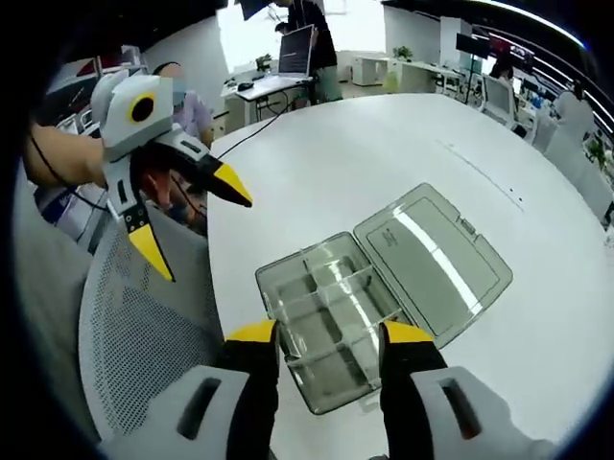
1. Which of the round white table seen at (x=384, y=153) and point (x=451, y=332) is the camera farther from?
the round white table seen at (x=384, y=153)
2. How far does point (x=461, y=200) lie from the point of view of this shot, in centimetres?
30.2 centimetres
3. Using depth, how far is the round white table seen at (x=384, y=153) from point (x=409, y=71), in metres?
3.827 metres
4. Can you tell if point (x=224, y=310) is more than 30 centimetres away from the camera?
no
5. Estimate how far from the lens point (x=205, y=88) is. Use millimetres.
2527 millimetres
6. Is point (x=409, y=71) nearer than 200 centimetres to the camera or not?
no
